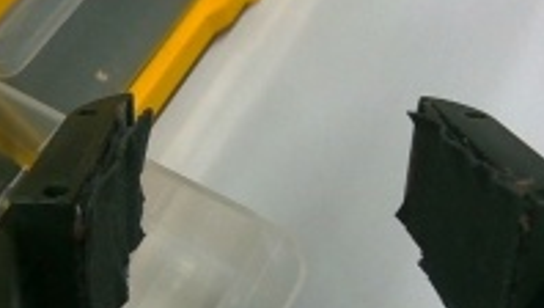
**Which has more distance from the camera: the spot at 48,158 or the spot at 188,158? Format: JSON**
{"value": "spot at 188,158"}

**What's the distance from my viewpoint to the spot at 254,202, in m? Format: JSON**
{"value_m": 0.260}

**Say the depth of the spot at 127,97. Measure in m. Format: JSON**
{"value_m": 0.113}

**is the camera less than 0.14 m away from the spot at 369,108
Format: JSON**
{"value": false}

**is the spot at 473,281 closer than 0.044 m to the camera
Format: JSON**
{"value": false}

